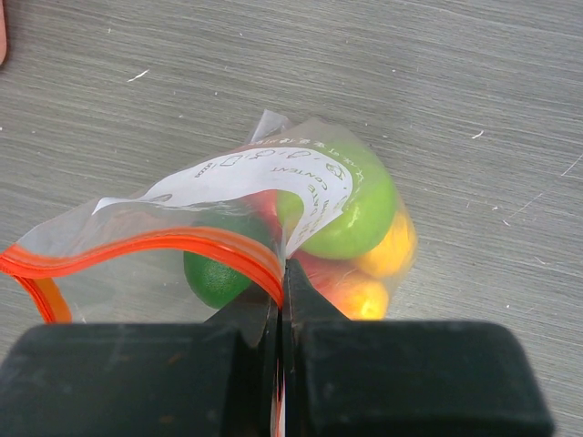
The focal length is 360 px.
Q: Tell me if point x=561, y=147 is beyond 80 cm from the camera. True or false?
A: false
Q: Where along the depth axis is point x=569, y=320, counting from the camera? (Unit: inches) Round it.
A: 13 in
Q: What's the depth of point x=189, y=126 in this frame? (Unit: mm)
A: 359 mm
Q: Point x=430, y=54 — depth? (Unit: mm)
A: 341 mm
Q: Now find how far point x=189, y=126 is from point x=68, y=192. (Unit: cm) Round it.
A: 15 cm
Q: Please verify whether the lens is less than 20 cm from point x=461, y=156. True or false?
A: false
